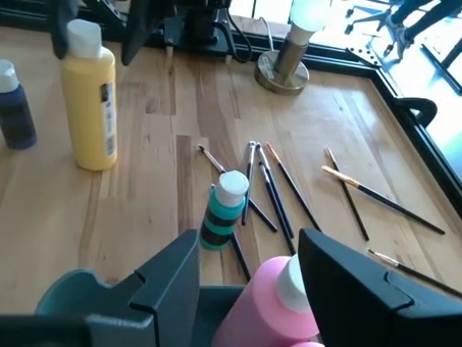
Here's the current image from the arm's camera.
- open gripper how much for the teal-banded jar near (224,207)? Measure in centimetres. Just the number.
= 3.1
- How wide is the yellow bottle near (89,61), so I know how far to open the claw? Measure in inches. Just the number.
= 1.8
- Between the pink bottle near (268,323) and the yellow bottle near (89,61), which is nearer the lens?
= pink bottle
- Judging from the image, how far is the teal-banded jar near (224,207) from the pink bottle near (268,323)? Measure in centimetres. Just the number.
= 13.4
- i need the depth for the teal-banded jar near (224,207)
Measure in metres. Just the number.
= 0.300
